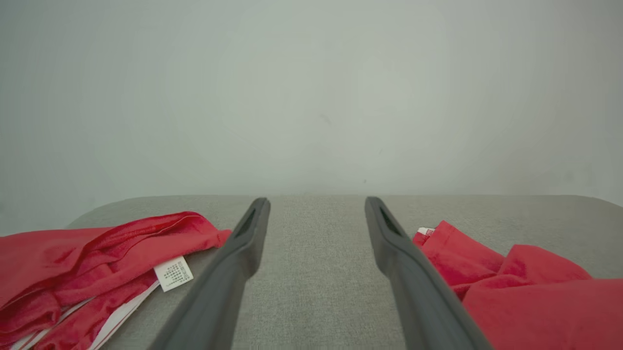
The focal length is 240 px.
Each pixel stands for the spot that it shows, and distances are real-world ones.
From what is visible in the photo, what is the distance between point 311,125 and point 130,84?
41.4 cm

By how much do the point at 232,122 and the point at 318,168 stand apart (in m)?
0.246

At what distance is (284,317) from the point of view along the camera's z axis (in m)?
0.201

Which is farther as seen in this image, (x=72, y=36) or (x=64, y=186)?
(x=64, y=186)

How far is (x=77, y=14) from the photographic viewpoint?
0.443 metres

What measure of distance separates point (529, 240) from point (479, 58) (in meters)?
0.479

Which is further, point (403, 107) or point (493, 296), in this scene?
point (403, 107)

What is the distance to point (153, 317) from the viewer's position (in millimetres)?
196

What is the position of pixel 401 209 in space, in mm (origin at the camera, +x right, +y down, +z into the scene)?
(141, 37, 376)

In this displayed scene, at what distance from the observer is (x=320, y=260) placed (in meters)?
0.259

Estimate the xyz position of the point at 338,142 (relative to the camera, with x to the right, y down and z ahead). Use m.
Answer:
(0.068, -0.114, 0.628)

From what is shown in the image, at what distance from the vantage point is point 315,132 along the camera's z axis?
1.997 feet

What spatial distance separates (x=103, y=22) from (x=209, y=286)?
25.94 inches

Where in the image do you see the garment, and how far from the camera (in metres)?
(525, 291), 0.170 metres

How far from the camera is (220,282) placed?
0.216ft

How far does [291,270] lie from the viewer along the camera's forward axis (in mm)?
246

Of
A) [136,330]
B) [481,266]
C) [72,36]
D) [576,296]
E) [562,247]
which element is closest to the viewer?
[576,296]

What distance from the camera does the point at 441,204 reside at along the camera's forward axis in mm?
403
